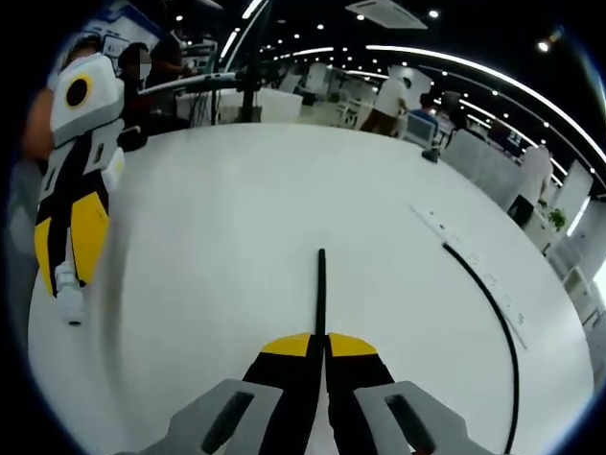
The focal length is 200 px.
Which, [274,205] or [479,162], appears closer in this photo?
[274,205]

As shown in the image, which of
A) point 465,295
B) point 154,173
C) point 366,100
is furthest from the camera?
point 366,100

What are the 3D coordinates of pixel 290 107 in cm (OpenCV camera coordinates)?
(-13.3, -112.7, 168.2)

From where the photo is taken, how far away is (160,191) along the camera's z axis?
221mm

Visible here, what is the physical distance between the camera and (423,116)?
2.088 m

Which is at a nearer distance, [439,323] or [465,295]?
[439,323]

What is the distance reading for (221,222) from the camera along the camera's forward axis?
19.7 centimetres

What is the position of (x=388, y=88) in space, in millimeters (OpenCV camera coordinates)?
(1426, -2411, 2671)

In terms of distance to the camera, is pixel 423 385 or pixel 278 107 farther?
pixel 278 107

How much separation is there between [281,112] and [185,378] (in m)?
1.966

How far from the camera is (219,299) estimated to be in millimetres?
134

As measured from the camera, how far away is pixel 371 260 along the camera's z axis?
191 mm

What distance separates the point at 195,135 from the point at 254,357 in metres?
0.481

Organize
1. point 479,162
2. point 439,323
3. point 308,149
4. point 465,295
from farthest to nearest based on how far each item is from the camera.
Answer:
point 479,162
point 308,149
point 465,295
point 439,323

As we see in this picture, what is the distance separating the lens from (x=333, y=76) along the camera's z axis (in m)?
4.555

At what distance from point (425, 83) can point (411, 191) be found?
5988 mm

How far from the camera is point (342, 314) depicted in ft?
0.465

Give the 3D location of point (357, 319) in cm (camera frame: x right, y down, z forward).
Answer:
(4.1, 7.0, 14.0)

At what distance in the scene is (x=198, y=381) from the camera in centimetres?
8.5

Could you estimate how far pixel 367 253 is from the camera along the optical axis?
19.7 cm

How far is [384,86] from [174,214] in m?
3.868

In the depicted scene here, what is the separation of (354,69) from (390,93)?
110.68 inches

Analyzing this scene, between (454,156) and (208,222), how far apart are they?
1.101 m
